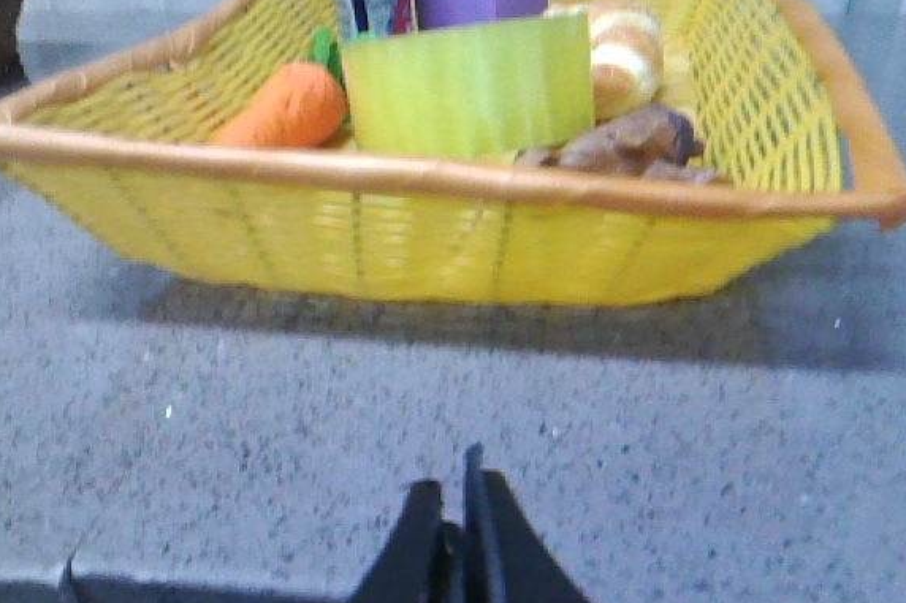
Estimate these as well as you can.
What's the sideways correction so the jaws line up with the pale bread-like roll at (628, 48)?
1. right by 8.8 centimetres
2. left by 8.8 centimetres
1.
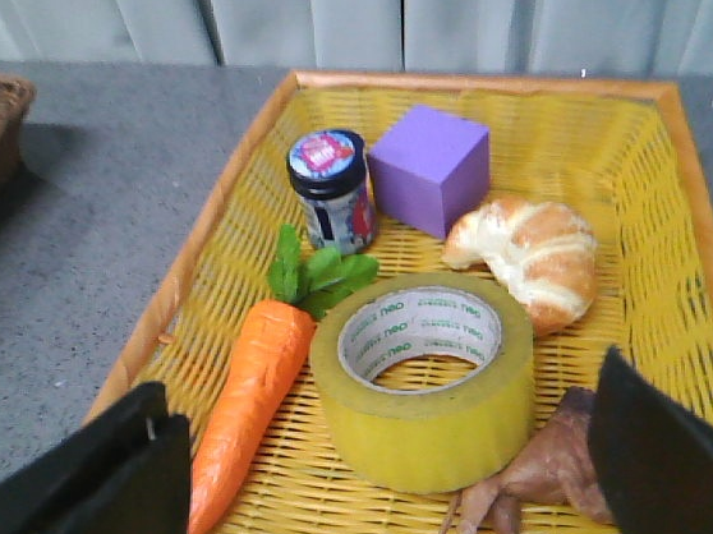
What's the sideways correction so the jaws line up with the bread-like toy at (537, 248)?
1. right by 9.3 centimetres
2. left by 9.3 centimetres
1.
